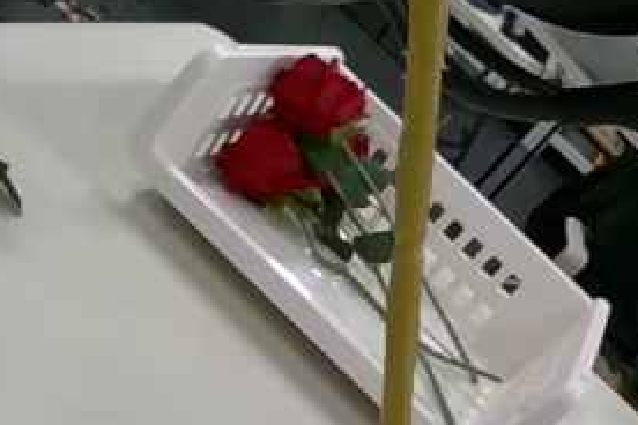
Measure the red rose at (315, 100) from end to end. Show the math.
True size: about 6.7 cm
Edges: (284, 69), (341, 126)
Size in pixels = sqrt((341 - 284)^2 + (126 - 69)^2) = 81 px
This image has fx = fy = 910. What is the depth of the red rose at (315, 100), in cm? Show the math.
Depth = focal length * true size / size in pixels = 910 * 6.7 / 81 = 75.3 cm
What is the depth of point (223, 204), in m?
0.726
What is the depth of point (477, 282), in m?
0.875
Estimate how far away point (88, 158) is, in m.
0.671
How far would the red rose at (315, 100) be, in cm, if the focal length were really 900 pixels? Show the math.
Depth = focal length * true size / size in pixels = 900 * 6.7 / 81 = 74.4 cm
